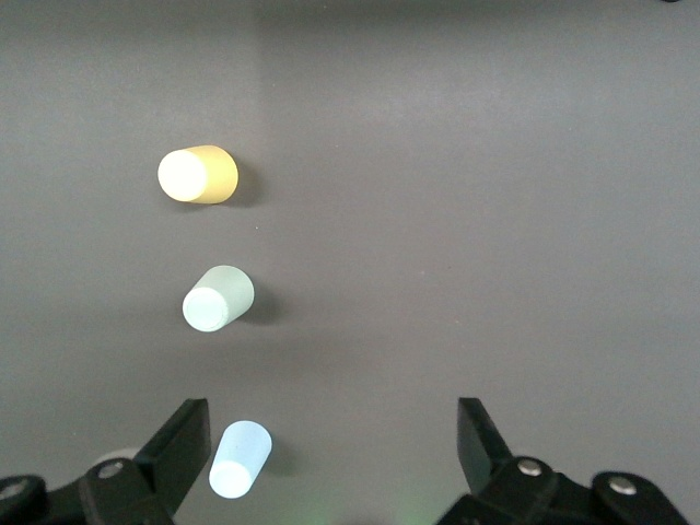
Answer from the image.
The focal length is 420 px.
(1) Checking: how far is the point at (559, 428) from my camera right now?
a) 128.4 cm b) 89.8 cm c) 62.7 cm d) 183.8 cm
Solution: c)
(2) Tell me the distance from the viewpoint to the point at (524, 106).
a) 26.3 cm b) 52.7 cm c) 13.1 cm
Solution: b)
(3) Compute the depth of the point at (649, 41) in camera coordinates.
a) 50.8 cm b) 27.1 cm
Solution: a)
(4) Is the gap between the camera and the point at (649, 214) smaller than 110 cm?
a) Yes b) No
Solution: a)
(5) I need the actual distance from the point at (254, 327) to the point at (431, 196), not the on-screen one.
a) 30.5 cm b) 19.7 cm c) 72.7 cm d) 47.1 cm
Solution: a)
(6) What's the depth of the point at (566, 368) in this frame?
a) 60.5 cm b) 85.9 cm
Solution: a)
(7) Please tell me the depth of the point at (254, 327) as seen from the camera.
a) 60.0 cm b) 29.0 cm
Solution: a)
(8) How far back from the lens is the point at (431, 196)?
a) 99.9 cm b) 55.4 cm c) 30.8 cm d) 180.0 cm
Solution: b)
